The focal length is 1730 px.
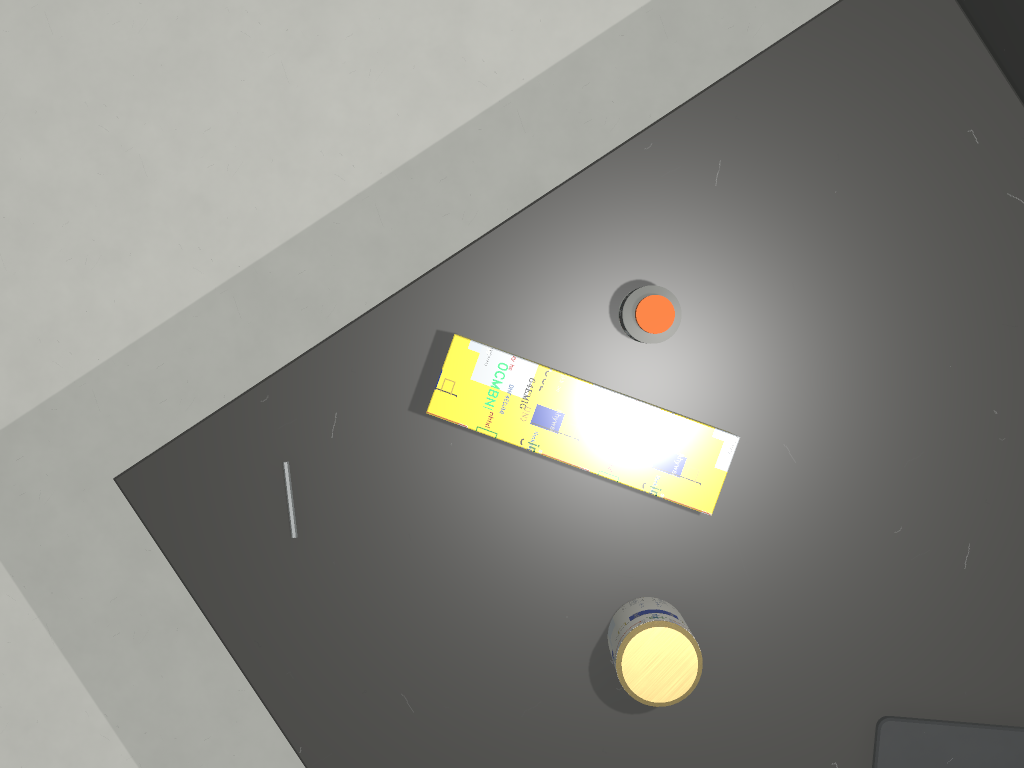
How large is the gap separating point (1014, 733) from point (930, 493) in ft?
0.685

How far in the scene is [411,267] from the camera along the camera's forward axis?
2.128 metres

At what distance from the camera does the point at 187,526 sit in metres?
1.427

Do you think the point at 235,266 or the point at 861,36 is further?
the point at 235,266

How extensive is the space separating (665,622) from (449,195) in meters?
0.934

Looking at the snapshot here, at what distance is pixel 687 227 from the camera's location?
1.418 meters

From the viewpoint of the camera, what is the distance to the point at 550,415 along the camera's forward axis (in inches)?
53.47

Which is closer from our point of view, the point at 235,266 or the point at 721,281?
the point at 721,281

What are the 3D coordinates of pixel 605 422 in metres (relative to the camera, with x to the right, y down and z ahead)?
(0.074, 0.030, 1.358)

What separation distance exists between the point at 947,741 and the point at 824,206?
0.452 m

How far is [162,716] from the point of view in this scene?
214.8 cm

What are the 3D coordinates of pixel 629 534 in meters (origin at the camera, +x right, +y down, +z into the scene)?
(0.097, 0.124, 1.427)

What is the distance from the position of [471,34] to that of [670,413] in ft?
2.959

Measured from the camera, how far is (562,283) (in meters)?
1.420

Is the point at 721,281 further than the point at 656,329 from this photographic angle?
Yes

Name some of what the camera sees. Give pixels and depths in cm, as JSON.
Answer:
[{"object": "box", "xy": [583, 424], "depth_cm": 135.8}]

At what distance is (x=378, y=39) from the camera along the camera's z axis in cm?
211.9

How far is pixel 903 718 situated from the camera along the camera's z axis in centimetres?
142.4
